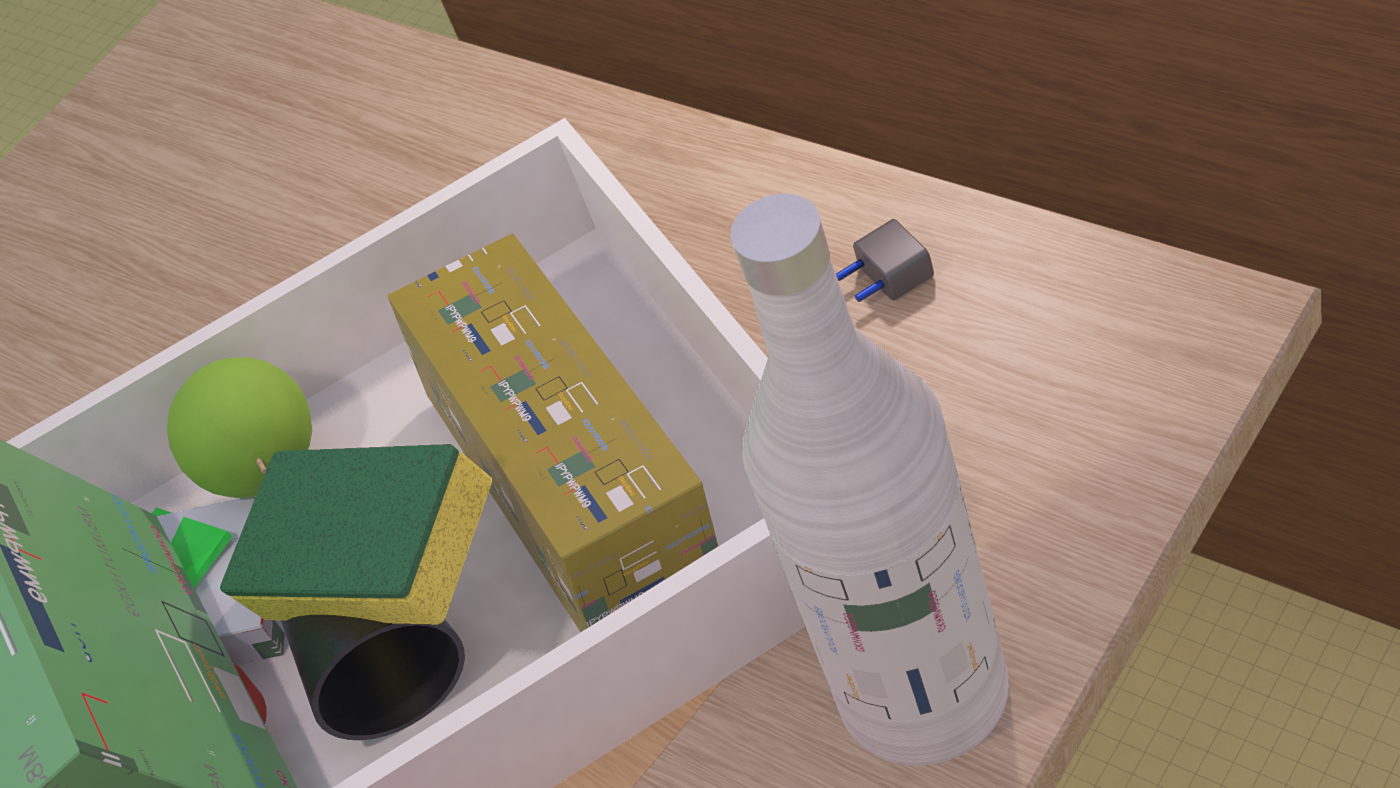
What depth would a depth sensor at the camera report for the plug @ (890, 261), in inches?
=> roughly 40.3 in
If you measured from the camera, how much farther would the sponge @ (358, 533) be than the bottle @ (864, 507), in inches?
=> roughly 6.3 in
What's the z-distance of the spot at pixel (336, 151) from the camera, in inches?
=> roughly 47.9 in
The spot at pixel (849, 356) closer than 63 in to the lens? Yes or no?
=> yes
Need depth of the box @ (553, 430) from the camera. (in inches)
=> roughly 36.4 in
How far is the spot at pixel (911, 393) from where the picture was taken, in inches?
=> roughly 28.7 in
